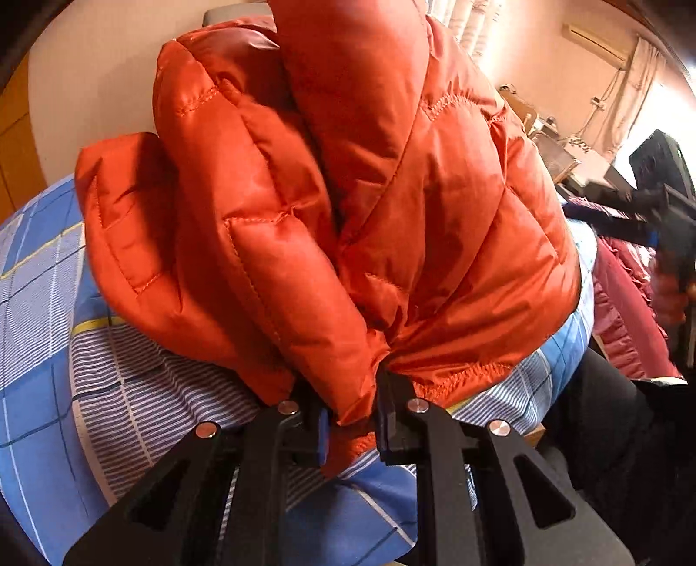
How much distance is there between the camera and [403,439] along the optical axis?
0.075m

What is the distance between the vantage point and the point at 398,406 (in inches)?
3.39

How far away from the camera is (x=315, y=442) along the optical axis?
7.3 cm

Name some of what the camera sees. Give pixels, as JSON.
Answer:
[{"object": "blue checked bedsheet", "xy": [65, 414]}, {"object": "blue plaid bedsheet", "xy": [39, 331]}, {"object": "orange puffer jacket", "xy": [331, 209]}, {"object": "pink ruffled cloth", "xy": [618, 296]}]

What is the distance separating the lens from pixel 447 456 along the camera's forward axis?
61 millimetres

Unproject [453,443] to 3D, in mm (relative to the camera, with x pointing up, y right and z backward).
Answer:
(-44, 31, -65)

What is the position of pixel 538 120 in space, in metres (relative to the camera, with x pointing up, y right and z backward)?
(1.634, 1.818, -1.669)

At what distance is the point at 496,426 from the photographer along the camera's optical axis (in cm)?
6.8

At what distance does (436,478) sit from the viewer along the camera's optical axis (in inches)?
2.10

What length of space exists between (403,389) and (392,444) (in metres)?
0.025

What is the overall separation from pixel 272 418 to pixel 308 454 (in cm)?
1.7

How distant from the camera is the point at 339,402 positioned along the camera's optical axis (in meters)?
0.087

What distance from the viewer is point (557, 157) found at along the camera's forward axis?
4.564ft

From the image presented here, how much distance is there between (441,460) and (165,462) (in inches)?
3.07
